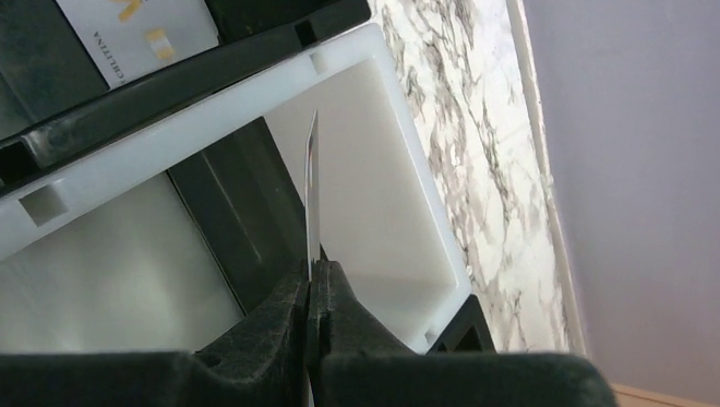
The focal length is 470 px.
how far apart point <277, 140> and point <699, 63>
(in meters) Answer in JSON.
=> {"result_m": 0.337}
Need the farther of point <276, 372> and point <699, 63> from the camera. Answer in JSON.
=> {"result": "point <699, 63>"}
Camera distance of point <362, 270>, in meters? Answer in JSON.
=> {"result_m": 0.232}
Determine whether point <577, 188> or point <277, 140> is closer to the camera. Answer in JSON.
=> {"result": "point <277, 140>"}
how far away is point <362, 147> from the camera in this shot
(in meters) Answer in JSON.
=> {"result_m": 0.192}
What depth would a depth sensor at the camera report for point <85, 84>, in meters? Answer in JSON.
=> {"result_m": 0.169}
